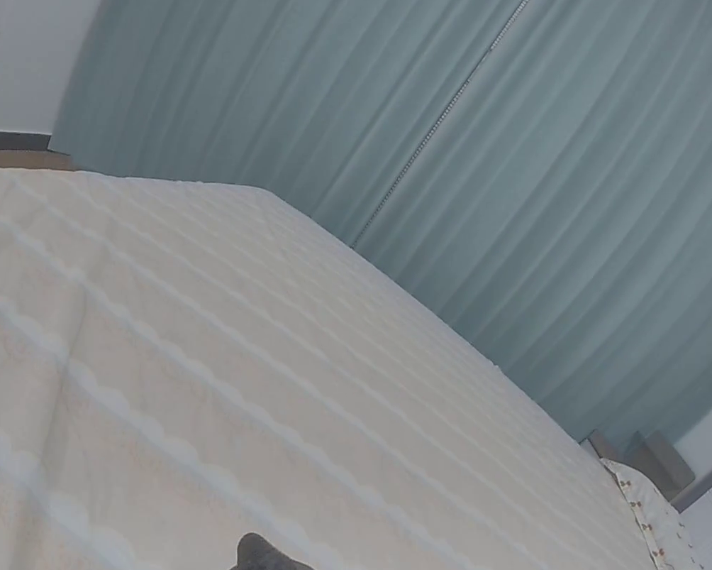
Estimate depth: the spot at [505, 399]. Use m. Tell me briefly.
The spot at [505, 399] sits about 0.87 meters away.

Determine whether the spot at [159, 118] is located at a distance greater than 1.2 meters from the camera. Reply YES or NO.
YES

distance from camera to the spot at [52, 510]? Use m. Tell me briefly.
It's 0.11 meters away.

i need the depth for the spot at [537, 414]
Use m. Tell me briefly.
I'd estimate 1.02 meters.

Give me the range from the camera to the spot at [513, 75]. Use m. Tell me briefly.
It's about 1.26 meters away.

